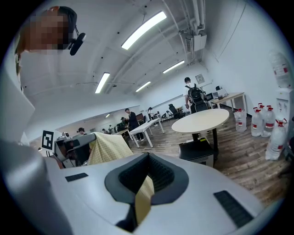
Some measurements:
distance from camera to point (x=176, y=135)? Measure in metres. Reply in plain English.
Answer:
The camera sees point (x=176, y=135) at a depth of 2.679 m.
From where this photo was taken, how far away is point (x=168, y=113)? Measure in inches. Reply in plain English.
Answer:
Point (x=168, y=113) has a depth from the camera of 224.4 in.
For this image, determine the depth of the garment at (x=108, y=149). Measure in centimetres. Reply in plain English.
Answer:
In this image, the depth of the garment at (x=108, y=149) is roughly 21.0 cm.
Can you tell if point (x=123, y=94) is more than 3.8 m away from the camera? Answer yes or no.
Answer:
Yes
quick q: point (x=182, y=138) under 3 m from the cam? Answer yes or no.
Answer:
Yes
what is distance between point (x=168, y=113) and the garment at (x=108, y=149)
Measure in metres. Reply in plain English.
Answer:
Between point (x=168, y=113) and the garment at (x=108, y=149), the distance is 5.833 m.
